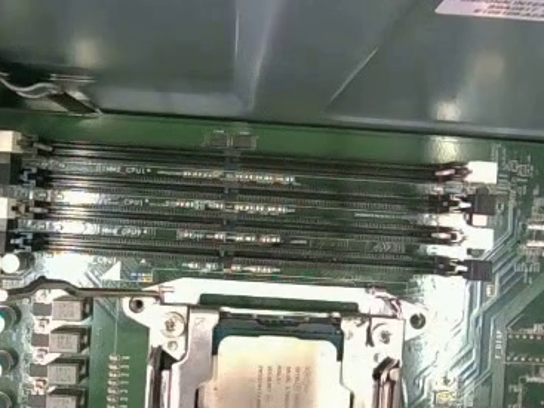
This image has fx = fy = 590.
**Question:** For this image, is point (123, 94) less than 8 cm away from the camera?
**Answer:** Nope

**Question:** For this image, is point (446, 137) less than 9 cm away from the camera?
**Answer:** Nope

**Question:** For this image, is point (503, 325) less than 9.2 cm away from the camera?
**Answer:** Nope

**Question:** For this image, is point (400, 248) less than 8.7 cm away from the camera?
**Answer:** Nope

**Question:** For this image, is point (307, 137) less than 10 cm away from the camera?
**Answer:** Nope

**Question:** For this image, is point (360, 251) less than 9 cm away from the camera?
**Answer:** Nope

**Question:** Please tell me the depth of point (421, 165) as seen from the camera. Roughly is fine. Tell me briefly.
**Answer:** The camera is 20 cm from point (421, 165).

